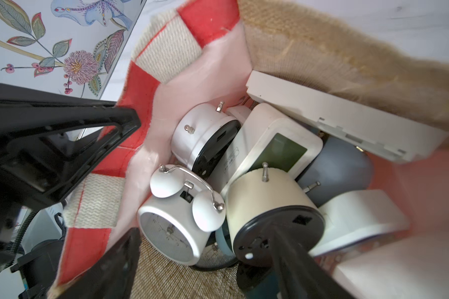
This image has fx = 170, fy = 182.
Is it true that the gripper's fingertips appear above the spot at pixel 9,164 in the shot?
No.

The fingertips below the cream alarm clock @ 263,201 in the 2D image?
Yes.

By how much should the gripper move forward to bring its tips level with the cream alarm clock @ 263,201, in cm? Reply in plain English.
Moving straight along its axis, the tool tip reaches the level of the cream alarm clock @ 263,201 after 3.4 cm.

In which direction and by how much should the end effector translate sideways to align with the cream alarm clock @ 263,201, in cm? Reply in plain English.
The sideways correction needed to align the end effector with the cream alarm clock @ 263,201 is 4.4 cm to the right.

